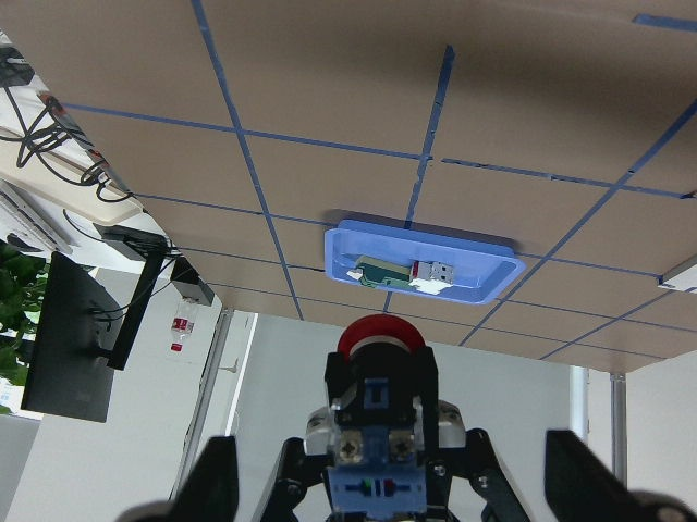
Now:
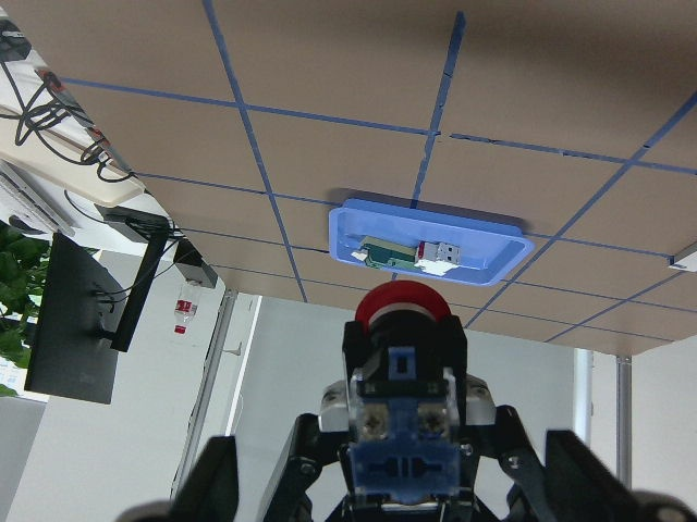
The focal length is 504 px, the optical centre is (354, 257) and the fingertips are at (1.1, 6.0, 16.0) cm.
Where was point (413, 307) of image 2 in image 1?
[390, 339]
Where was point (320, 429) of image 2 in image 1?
[305, 452]
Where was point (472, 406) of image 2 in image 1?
[444, 430]
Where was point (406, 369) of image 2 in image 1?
[380, 398]
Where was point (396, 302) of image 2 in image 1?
[376, 335]
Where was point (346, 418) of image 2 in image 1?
[326, 443]
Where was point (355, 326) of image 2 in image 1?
[337, 357]
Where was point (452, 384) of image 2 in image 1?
[419, 412]
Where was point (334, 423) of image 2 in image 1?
[318, 447]
